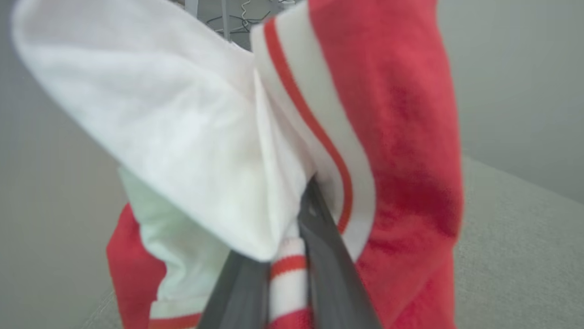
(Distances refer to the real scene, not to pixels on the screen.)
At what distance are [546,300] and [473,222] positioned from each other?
8.1cm

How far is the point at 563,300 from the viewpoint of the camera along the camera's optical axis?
23.1 cm

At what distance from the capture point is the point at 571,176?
491mm

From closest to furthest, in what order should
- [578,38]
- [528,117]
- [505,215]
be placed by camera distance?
[505,215] → [578,38] → [528,117]

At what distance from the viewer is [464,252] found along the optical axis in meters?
0.25

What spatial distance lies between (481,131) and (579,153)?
0.15 meters

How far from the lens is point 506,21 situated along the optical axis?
41.6 centimetres

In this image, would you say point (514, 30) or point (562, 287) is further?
point (514, 30)

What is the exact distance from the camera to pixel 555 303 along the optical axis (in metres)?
0.23

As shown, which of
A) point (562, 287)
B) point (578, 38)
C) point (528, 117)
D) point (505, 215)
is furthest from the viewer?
point (528, 117)

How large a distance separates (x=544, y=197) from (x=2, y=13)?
1.96 meters

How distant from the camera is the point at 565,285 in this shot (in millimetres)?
242

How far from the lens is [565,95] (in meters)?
0.43

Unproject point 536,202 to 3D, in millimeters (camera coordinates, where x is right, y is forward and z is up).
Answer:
(277, 319, -43)

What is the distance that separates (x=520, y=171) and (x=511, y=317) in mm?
422

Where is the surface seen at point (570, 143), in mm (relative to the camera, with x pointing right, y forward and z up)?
(464, 464, 35)

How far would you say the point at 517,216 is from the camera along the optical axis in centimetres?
29.6

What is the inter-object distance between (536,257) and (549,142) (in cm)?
33.1

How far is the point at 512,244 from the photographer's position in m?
0.27

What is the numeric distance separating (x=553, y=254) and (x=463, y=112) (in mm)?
326

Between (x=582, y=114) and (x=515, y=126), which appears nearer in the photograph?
(x=582, y=114)

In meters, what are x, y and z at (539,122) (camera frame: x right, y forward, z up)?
(0.416, 0.472, 0.070)
